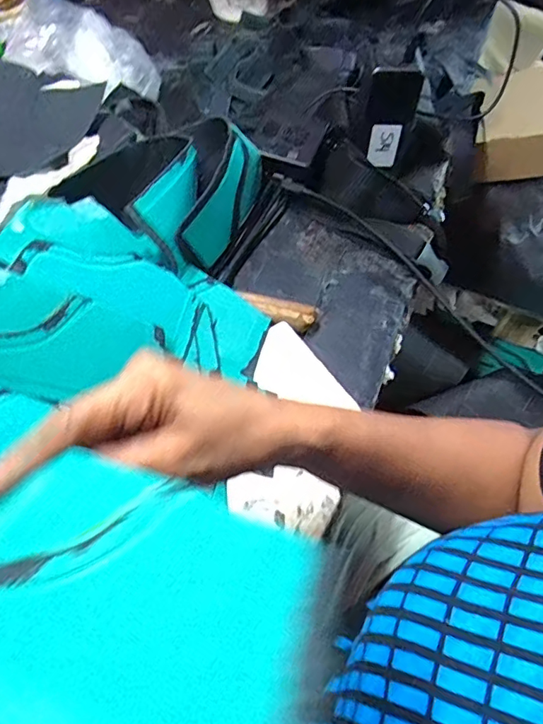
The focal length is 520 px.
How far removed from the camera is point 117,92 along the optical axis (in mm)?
647

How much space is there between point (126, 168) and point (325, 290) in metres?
0.226

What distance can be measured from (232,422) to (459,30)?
798mm

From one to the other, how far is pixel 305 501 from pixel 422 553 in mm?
146

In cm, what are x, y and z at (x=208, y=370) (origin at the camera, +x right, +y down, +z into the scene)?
(-5.3, 0.7, 43.1)

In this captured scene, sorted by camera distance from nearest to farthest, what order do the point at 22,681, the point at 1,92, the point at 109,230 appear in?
the point at 22,681 → the point at 109,230 → the point at 1,92

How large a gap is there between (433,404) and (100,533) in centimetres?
73.9

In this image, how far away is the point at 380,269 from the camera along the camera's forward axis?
1.763 feet

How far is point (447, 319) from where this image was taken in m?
1.057

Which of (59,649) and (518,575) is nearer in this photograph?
(59,649)

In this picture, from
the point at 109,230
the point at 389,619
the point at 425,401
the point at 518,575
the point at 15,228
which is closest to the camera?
the point at 518,575

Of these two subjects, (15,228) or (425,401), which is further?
(425,401)

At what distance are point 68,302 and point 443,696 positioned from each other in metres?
0.332

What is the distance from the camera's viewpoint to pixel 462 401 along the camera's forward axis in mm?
846

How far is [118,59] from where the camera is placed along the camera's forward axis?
65.6 cm

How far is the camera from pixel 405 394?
85.2 cm

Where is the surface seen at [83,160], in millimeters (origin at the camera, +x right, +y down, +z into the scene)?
(-187, -201, 513)

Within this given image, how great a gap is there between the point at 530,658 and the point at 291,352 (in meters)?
0.322

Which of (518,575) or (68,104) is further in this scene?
(68,104)

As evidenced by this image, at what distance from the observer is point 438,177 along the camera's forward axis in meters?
0.616

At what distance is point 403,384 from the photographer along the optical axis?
85.2 centimetres

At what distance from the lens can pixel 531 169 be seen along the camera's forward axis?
2.763 ft

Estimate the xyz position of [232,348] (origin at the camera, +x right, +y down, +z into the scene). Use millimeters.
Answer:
(-34, -11, 448)
